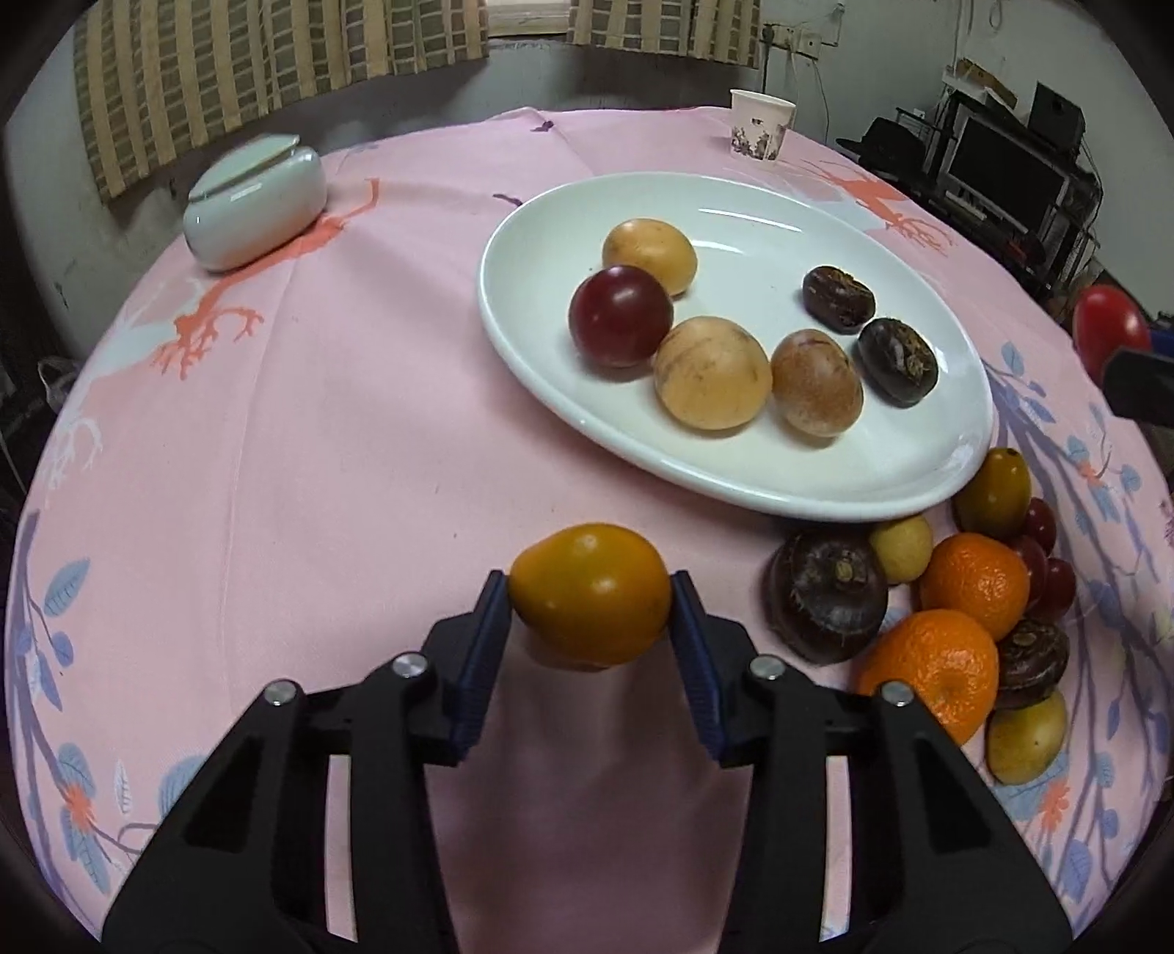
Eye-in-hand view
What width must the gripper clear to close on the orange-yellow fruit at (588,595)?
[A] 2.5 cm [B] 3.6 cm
[B] 3.6 cm
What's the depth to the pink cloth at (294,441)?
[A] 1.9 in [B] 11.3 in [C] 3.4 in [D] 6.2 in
[D] 6.2 in
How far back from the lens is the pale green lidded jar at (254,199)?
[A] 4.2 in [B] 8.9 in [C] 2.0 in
[B] 8.9 in
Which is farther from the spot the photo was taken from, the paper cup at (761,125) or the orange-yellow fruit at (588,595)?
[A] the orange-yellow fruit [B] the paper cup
[B] the paper cup
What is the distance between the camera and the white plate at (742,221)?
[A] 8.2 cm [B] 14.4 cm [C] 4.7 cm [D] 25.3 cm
[D] 25.3 cm
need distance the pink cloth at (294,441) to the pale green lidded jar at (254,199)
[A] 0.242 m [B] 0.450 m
[A] 0.242 m
